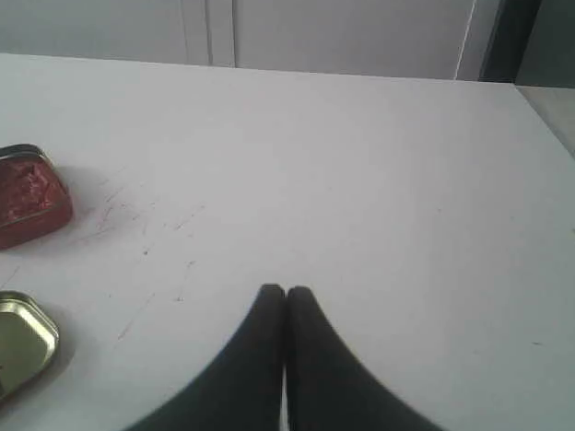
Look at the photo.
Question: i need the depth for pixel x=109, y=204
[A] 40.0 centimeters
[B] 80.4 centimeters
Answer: A

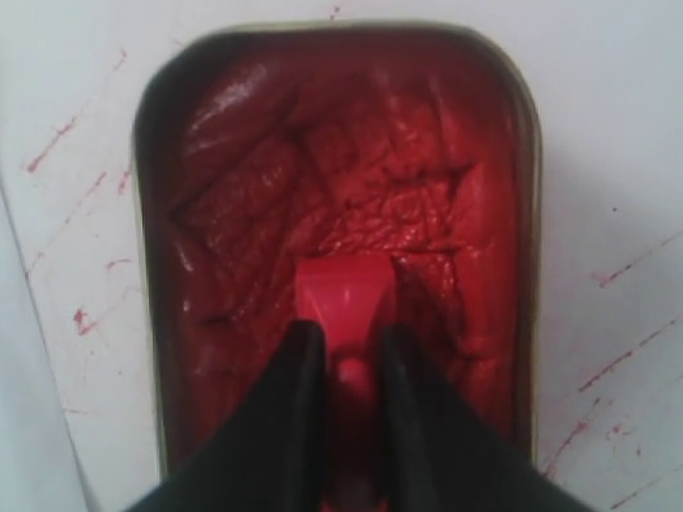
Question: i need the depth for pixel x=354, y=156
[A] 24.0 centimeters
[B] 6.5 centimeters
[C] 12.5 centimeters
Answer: C

